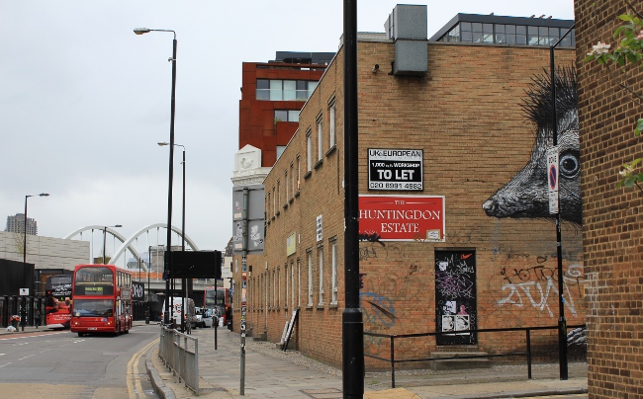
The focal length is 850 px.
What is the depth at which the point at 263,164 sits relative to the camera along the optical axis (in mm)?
62875

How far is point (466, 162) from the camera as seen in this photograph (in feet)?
63.9

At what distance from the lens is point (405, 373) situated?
17703mm

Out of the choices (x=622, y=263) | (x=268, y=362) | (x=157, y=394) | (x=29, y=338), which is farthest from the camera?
(x=29, y=338)

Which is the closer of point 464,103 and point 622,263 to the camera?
point 622,263

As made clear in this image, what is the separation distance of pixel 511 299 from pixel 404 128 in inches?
180

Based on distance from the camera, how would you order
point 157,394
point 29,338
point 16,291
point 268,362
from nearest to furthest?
point 157,394 < point 268,362 < point 29,338 < point 16,291

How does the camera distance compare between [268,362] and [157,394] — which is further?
[268,362]

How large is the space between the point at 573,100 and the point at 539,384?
27.3ft

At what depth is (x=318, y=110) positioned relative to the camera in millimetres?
24375

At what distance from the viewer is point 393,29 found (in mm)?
19750

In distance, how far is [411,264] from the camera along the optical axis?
1886 centimetres

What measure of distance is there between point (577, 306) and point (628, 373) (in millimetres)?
10703

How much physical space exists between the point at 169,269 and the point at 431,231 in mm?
11566

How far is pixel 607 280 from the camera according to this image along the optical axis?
9.30 meters

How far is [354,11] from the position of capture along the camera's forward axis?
906 centimetres

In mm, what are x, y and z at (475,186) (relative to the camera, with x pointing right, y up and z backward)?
(3537, 307, -19469)

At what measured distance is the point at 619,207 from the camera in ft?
29.9

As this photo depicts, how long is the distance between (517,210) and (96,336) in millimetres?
38178

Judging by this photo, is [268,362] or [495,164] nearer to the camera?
[495,164]

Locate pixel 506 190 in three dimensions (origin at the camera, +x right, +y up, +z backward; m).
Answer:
(4.27, 0.22, -19.48)

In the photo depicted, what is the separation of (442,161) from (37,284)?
6012 centimetres

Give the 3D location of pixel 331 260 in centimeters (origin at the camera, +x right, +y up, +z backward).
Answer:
(27, -161, -2234)
